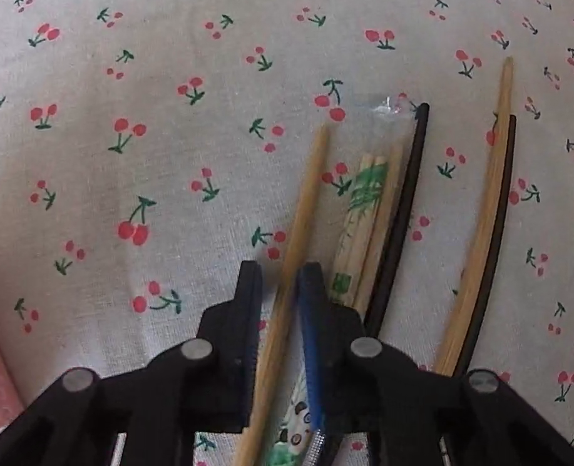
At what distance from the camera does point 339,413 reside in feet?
0.235

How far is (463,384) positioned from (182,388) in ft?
0.186

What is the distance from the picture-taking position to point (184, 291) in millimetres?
127

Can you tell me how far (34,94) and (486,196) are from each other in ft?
0.633

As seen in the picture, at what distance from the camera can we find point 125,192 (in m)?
0.130

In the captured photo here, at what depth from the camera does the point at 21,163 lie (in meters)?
0.128

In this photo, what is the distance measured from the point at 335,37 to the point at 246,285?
0.107 m

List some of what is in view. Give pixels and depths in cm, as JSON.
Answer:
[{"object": "cherry-print tablecloth", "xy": [171, 36], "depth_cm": 14.0}]

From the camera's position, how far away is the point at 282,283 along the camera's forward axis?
0.422 feet

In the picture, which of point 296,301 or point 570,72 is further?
point 570,72

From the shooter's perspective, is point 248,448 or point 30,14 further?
point 30,14

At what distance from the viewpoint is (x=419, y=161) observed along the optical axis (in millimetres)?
137

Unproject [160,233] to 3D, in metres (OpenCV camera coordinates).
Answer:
(-0.044, 0.001, 0.129)

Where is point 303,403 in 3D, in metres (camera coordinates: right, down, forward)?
(0.006, 0.058, 0.120)

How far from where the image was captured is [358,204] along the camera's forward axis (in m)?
0.132

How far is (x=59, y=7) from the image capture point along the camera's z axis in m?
0.137

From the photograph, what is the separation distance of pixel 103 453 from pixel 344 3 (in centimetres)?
18.1
